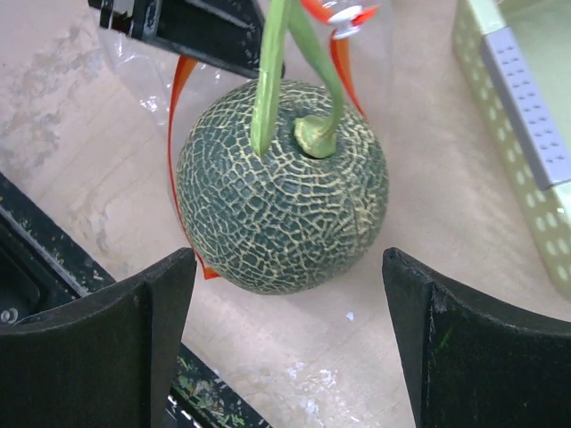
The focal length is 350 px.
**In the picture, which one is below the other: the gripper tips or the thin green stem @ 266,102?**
The gripper tips

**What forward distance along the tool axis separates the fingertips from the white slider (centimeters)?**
About 9.2cm

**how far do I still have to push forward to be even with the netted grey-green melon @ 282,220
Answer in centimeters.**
About 1.2cm

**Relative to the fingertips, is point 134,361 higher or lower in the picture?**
Lower

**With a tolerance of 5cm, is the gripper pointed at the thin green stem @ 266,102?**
No

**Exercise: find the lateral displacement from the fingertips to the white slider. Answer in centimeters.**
Right: 2.5cm

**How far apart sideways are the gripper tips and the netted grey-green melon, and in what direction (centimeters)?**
Left: 0.3cm

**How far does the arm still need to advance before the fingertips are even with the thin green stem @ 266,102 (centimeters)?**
About 1.4cm

